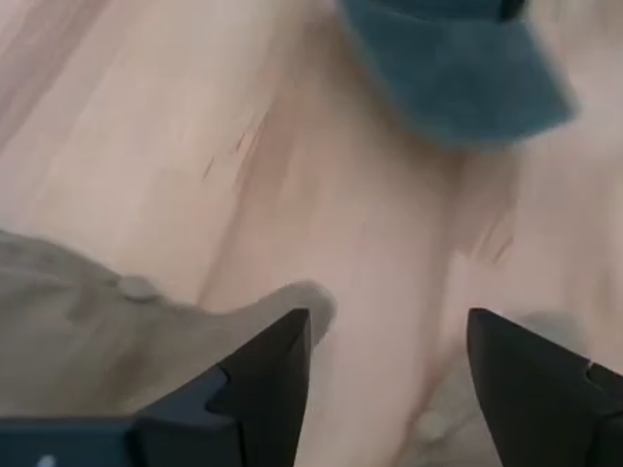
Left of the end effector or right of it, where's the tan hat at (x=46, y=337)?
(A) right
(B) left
B
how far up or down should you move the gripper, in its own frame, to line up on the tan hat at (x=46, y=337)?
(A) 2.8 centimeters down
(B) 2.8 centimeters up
A
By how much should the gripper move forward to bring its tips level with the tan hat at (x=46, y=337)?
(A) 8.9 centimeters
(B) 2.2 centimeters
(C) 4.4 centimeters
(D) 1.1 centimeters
C
